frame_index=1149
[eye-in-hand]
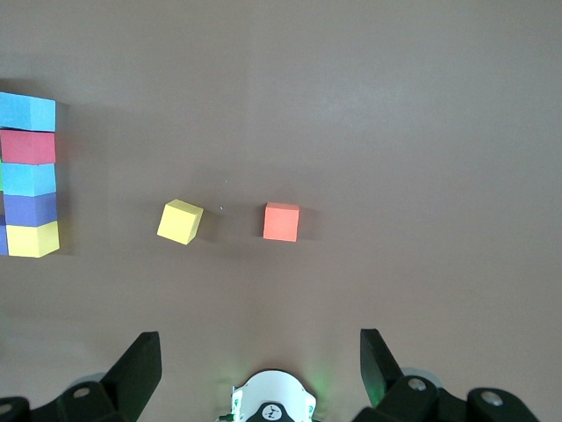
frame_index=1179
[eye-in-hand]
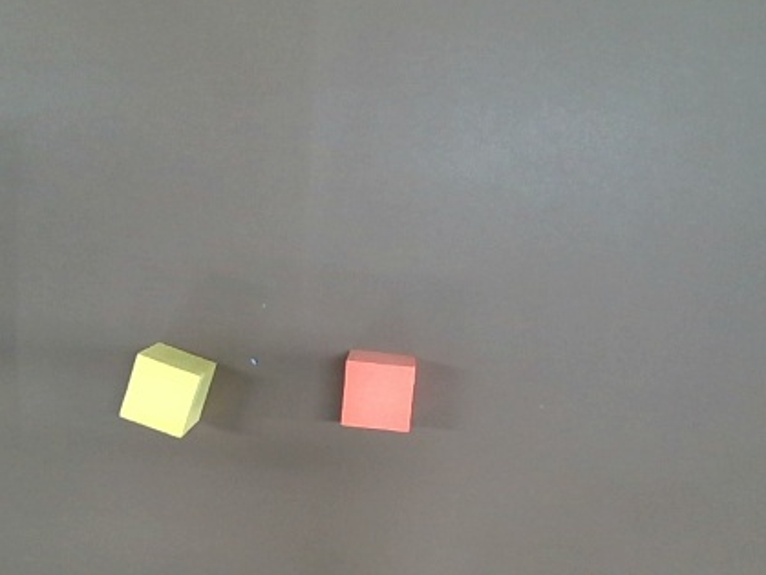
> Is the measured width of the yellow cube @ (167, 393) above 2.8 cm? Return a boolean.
True
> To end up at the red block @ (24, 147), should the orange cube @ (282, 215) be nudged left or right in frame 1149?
Left
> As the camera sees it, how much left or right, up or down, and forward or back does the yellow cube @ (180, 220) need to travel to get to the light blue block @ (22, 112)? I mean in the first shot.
Left: 27.4 cm; up: 19.3 cm; back: 3.1 cm
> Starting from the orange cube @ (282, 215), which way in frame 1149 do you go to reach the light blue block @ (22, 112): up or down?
Up
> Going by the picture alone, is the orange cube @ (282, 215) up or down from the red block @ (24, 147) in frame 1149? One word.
Down
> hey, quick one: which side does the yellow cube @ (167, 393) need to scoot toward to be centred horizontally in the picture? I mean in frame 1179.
Right
